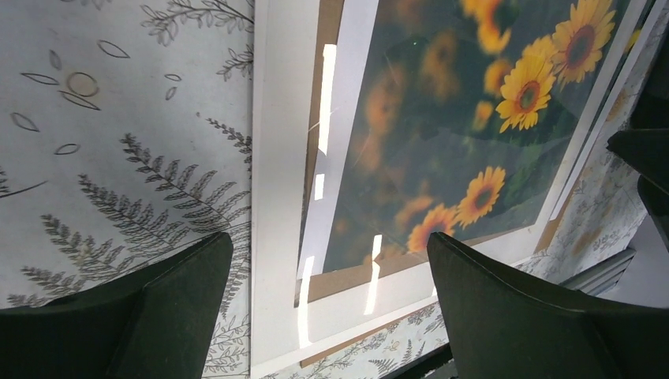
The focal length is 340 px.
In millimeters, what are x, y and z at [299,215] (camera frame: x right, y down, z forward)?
(-18, 11, 170)

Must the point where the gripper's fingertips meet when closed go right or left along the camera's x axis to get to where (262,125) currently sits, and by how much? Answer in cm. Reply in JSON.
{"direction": "left", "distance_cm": 2.8}

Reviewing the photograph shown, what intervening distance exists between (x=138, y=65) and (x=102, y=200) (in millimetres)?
49

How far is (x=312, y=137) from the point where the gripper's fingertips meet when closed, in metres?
0.045

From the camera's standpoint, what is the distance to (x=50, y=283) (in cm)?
12.2

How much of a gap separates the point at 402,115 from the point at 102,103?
13.0 centimetres

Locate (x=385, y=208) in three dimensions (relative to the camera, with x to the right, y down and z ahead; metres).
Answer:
(0.029, 0.009, 0.201)

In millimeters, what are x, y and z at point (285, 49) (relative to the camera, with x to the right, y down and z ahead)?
(-20, -56, 131)

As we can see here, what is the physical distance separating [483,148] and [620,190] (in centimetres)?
33.3

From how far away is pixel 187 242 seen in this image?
5.67 inches

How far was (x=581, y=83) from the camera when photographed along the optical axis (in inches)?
10.21

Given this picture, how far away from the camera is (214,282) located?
0.414 ft

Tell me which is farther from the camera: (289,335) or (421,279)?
(421,279)

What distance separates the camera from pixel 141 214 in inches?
5.08

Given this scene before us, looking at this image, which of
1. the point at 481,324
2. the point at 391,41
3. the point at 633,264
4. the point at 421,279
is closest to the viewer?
the point at 481,324

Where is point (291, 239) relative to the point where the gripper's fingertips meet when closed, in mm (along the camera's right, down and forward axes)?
(-21, 5, 25)

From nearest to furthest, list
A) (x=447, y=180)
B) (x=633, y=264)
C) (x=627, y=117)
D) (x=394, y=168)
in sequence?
(x=394, y=168)
(x=447, y=180)
(x=627, y=117)
(x=633, y=264)

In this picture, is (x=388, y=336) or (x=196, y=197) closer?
(x=196, y=197)

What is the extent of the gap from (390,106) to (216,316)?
4.85 inches

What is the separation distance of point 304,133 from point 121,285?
9.2 centimetres

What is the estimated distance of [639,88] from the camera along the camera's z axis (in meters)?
0.322

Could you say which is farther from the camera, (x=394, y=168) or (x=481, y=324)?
(x=394, y=168)

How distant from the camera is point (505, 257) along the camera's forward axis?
323 millimetres

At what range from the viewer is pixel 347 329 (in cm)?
23.5

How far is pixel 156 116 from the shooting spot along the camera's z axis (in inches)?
4.62

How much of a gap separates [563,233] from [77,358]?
44.9cm

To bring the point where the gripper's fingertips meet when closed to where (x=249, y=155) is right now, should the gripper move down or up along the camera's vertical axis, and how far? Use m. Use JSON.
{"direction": "up", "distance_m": 0.034}
